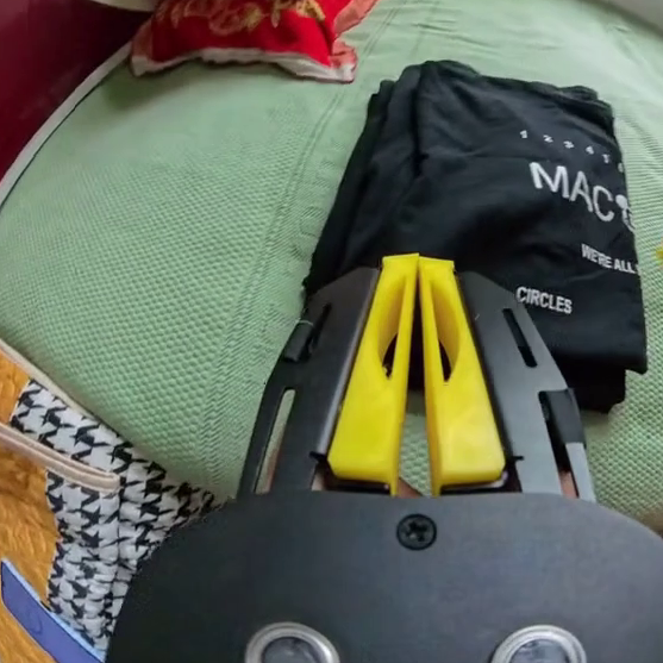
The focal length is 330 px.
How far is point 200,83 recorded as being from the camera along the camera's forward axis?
48.1 centimetres

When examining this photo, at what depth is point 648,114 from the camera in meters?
0.386

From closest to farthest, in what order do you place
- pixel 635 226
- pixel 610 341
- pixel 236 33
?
1. pixel 610 341
2. pixel 635 226
3. pixel 236 33

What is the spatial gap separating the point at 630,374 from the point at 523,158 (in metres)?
0.288

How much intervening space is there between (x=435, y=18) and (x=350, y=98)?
0.423 metres

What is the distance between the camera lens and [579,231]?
0.282 meters

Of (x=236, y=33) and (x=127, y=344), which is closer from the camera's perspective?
(x=127, y=344)

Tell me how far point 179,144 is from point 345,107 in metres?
0.251

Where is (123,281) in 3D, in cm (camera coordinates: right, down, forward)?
(-24.3, -4.7, 35.6)

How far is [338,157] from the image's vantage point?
1.278 ft

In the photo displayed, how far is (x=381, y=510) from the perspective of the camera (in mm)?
57

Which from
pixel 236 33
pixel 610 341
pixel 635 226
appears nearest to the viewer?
pixel 610 341

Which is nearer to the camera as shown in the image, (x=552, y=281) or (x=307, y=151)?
(x=552, y=281)

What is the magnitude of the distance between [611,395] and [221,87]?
2.325ft

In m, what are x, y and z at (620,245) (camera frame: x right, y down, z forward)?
(0.321, -0.089, 0.272)

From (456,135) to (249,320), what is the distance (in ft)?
1.011

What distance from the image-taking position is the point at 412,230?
29.4 centimetres

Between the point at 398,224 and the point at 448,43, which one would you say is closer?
the point at 398,224

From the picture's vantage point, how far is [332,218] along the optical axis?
30.7cm

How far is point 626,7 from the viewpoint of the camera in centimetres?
60.7

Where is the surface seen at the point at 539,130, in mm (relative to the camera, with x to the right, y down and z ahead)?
(263, -263, 327)

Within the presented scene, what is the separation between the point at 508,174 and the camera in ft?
1.011

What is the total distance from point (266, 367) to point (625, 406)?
38.1cm
